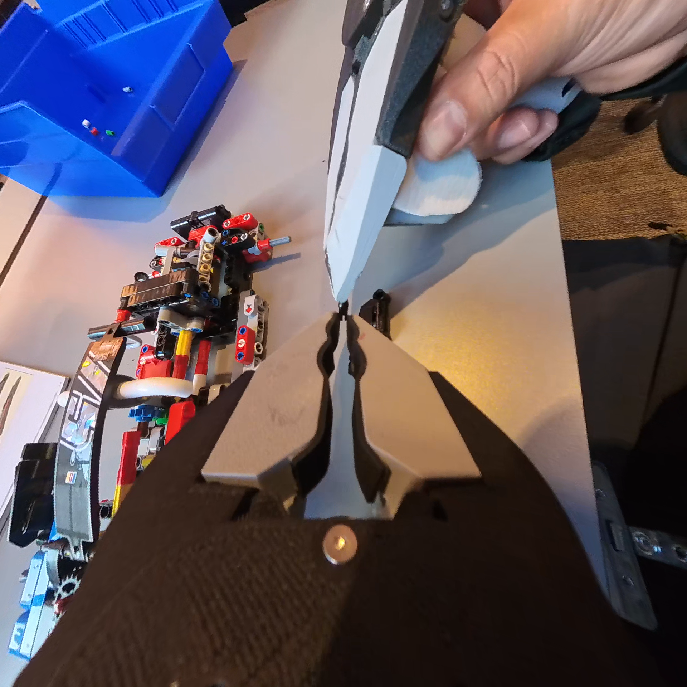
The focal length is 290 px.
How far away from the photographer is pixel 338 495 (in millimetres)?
145

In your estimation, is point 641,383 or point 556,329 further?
point 641,383

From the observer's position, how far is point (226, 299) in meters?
0.20

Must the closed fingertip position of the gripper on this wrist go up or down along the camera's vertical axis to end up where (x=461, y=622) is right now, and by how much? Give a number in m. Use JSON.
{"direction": "down", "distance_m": 0.055}

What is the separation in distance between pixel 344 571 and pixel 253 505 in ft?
0.07

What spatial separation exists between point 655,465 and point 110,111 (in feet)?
2.31

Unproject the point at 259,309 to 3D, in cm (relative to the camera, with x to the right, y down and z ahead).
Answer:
(-5.6, -2.3, 19.3)

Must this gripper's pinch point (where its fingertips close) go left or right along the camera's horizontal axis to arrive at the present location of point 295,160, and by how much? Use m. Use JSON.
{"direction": "left", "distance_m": 0.040}

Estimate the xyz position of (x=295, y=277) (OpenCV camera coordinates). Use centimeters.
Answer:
(-3.4, -4.6, 20.1)

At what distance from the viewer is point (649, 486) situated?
0.16 m

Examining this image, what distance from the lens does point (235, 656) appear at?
0.04 metres

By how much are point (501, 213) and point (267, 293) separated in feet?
0.51

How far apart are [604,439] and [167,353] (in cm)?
28.8

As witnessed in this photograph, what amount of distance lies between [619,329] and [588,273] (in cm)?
5.2

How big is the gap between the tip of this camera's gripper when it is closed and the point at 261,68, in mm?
332

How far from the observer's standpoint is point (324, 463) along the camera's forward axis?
3.03 inches

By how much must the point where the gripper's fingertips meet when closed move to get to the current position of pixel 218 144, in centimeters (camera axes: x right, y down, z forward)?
(-12.6, -18.6, 13.9)

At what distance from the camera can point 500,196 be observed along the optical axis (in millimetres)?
166

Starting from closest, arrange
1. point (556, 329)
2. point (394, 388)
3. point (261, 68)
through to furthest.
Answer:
point (394, 388) < point (556, 329) < point (261, 68)

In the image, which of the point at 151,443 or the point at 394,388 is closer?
the point at 394,388

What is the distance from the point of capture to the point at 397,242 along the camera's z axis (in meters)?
0.18

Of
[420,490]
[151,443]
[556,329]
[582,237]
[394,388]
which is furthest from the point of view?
[582,237]

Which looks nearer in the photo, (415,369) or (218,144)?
(415,369)

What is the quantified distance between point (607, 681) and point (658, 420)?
0.21 m

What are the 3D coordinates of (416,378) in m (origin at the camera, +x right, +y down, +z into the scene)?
(0.023, 0.011, 0.092)

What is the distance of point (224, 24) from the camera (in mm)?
295

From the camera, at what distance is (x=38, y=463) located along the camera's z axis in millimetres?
141
